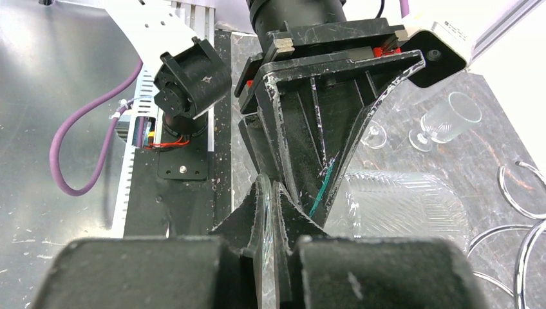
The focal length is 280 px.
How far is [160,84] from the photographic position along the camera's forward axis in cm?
34.3

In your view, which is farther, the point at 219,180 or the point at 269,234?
the point at 219,180

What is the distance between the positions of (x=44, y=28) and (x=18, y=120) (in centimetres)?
19.0

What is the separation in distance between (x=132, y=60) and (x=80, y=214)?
276 millimetres

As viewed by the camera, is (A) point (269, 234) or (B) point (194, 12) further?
(B) point (194, 12)

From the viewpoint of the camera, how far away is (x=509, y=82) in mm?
706

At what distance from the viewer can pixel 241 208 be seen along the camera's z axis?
103 mm

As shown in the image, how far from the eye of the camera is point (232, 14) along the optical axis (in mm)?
617

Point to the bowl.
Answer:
(399, 206)

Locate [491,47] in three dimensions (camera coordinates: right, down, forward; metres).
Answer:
(0.598, -0.293, 0.749)

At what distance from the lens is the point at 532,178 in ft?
2.002

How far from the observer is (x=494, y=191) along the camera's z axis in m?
0.561

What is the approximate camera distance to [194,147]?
0.427 meters

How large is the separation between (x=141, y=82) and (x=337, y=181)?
429 mm

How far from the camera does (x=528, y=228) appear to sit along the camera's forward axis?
537mm

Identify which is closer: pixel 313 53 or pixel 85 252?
pixel 85 252

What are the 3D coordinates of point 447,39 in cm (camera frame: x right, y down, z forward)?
(11.1, -7.4, 17.5)

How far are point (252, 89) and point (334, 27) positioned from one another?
54mm
